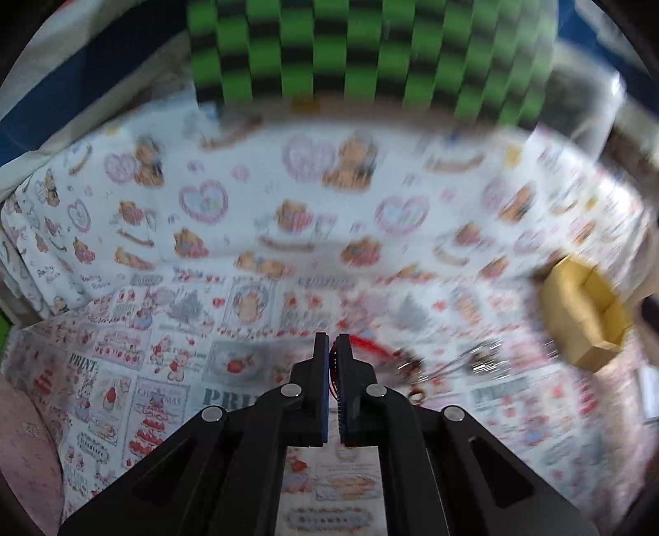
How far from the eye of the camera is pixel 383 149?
0.415 feet

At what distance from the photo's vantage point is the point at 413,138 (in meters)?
0.12

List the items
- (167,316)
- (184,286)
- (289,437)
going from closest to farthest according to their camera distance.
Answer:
(289,437)
(167,316)
(184,286)

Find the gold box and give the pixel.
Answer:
[576, 309]

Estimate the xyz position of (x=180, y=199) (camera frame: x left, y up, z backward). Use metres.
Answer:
(0.098, 0.050, -0.144)

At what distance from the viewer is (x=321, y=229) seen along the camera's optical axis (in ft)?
0.55

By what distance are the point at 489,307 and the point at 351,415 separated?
177 millimetres

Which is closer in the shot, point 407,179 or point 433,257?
point 407,179

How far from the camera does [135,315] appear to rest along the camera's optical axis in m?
0.17

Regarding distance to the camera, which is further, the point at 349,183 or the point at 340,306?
the point at 340,306

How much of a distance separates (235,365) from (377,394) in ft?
0.35

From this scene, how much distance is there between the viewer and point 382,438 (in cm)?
6.2

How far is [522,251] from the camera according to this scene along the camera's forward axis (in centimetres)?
18.2

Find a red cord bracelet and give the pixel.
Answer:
[366,343]

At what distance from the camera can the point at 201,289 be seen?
0.19 metres

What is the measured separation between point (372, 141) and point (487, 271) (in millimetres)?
163

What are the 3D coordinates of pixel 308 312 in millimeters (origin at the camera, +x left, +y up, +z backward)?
(14, -26, -179)

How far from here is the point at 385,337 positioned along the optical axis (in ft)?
0.55

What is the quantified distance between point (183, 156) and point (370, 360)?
6.86 inches
